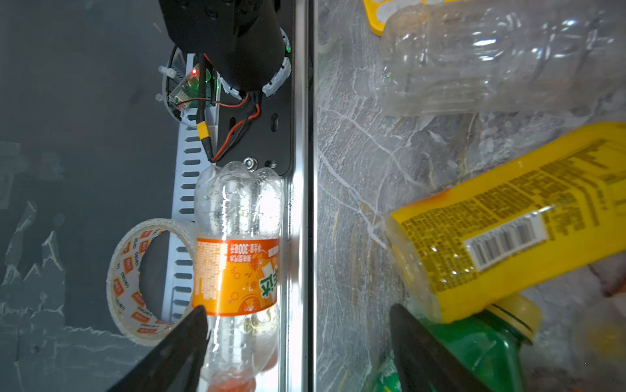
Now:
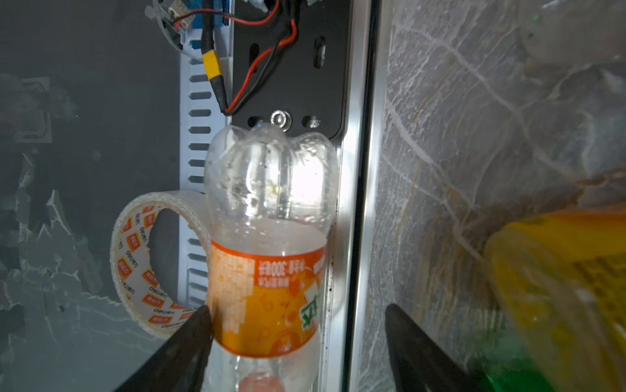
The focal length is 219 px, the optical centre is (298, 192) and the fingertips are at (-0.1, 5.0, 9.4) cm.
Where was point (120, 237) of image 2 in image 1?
[119, 259]
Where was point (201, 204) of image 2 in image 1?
[190, 226]
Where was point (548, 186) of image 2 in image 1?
[416, 195]
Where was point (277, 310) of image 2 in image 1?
[243, 279]
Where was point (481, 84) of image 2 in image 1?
[370, 139]
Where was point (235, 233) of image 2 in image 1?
[215, 229]
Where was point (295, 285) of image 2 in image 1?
[255, 261]
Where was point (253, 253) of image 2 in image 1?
[227, 239]
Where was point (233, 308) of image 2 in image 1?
[212, 280]
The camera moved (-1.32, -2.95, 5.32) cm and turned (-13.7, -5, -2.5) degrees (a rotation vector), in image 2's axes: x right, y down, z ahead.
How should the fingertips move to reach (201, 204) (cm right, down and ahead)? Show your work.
In image 1: (190, 226)
Lens distortion: small, but non-square pixels can throw off triangulation
Depth by eye ≈ 14.4 cm
Right of the camera = (x − centre x) × depth / focal length = (201 − 298) × 14.4 / 219 = -6.4 cm
Down from the camera = (y − centre y) × depth / focal length = (204 − 192) × 14.4 / 219 = 0.8 cm
From the fingertips = (right, down, depth) − fingertips = (-6.4, 0.8, 14.4) − (-0.1, 5.0, 9.4) = (-6.3, -4.2, 5.0) cm
Between the fingers? no
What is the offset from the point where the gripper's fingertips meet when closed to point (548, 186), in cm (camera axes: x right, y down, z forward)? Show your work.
In image 1: (416, 195)
Lens distortion: small
With the camera's turn undone = (416, 195) rotated by (13.7, 5, 2.5) degrees = (446, 147)
Shift in x = 446 − 548 = -102 px
Pixels from centre = 446 − 298 = 148 px
Depth = (focal length × move right − pixels from centre × move ahead) / shift = (219 × (-1.32) − 148 × 5.32) / (-102) = (-289.08 − 787.36) / (-102) = -1076.44 / (-102) = 10.6 cm
Right of the camera = (x − centre x) × depth / focal length = (548 − 298) × 10.6 / 219 = 12.1 cm
Down from the camera = (y − centre y) × depth / focal length = (186 − 192) × 10.6 / 219 = -0.3 cm
From the fingertips = (right, down, depth) − fingertips = (12.1, -0.3, 10.6) − (-0.1, 5.0, 9.4) = (12.2, -5.3, 1.2) cm
Between the fingers? no
